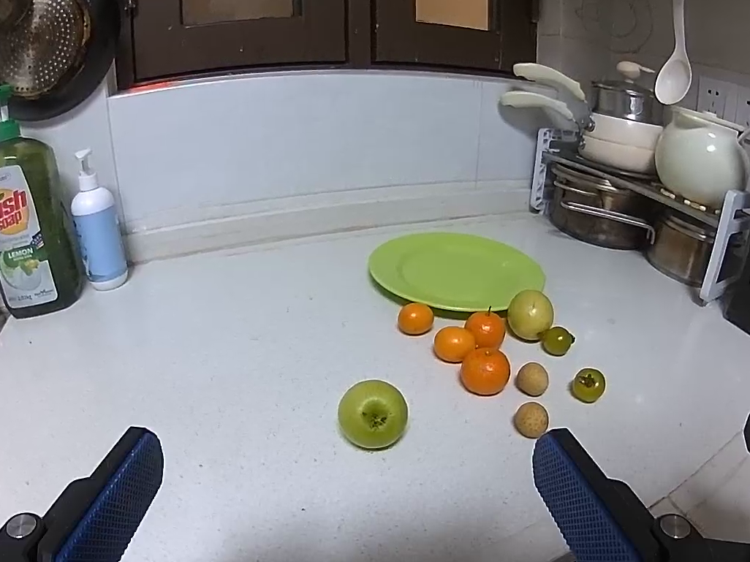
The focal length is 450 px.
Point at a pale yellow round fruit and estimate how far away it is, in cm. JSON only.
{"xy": [529, 313], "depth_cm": 41.6}
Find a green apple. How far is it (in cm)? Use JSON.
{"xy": [371, 412], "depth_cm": 30.2}
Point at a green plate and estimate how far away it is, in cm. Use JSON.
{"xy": [444, 270], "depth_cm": 57.0}
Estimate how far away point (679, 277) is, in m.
0.560
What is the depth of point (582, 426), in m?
0.324
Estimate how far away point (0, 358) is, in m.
0.397
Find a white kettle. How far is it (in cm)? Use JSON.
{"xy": [700, 158], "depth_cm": 44.4}
